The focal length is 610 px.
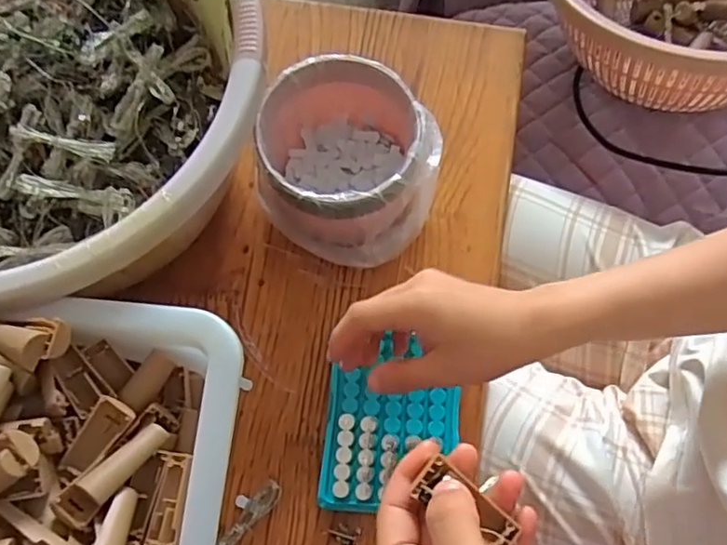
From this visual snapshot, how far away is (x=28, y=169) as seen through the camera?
0.43 metres

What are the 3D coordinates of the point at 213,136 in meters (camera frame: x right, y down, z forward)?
(-0.087, -0.078, 0.374)

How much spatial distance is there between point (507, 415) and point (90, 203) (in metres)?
0.33

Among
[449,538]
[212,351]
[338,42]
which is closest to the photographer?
[449,538]

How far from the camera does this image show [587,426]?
43.5cm

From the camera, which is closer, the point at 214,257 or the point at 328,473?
the point at 328,473

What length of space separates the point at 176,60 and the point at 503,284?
301 millimetres

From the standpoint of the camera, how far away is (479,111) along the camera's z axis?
0.53 metres

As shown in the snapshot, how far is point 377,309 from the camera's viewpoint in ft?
1.14

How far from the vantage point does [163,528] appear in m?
0.31

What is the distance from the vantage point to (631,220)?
1.681 ft

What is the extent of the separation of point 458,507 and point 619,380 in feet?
1.00

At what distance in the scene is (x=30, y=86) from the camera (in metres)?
0.44

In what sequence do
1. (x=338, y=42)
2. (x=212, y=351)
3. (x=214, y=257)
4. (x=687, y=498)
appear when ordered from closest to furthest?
(x=212, y=351) → (x=687, y=498) → (x=214, y=257) → (x=338, y=42)

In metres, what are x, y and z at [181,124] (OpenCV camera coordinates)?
(-0.132, -0.106, 0.465)

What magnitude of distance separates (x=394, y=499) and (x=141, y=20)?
37.6cm

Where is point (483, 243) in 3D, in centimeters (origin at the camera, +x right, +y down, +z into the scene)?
(9.6, -2.1, 48.9)

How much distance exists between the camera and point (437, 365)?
349mm

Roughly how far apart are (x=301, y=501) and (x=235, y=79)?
28.2cm

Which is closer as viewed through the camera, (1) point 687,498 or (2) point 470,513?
(2) point 470,513

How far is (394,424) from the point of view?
427mm

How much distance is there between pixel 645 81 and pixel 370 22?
0.796ft

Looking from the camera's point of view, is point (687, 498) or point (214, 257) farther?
point (214, 257)
